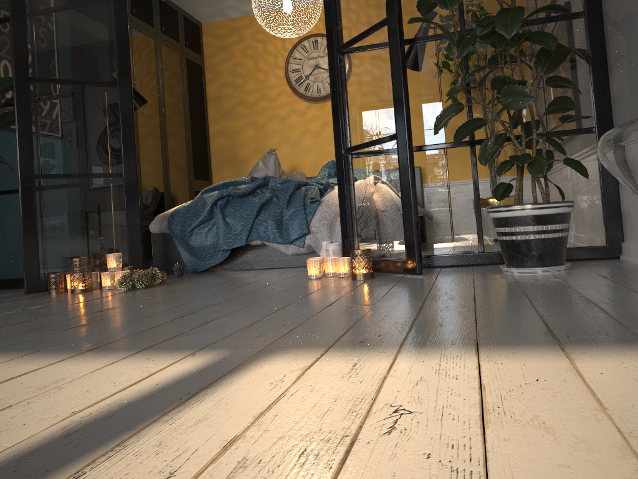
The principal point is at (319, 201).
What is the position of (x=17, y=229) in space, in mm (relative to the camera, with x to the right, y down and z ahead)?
(-1983, 180, 3622)

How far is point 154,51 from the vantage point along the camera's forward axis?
519 centimetres

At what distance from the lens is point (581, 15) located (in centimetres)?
274

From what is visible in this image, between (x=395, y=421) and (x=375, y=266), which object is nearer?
(x=395, y=421)

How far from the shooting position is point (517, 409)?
0.76 metres

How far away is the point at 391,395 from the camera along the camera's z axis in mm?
859

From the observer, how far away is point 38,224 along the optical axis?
3.10 metres

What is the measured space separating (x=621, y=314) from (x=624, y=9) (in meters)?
1.60

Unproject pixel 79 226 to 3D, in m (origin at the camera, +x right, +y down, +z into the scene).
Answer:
(-1.39, 0.14, 3.20)

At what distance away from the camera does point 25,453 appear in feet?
2.41

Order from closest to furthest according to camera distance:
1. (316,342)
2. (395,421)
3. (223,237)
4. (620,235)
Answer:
1. (395,421)
2. (316,342)
3. (620,235)
4. (223,237)

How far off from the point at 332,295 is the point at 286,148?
3.96m

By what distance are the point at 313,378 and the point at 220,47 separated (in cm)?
568

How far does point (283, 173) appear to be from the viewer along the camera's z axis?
512 centimetres

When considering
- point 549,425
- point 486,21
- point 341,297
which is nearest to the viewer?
point 549,425

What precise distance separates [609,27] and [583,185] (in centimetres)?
76

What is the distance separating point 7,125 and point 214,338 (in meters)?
2.64

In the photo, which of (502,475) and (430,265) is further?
(430,265)

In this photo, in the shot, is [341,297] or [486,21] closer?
[341,297]

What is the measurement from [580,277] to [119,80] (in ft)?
9.03

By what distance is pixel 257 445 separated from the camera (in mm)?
703

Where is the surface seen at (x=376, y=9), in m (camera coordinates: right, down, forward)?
(0.28, -0.94, 2.69)

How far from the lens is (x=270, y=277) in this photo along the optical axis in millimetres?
3075
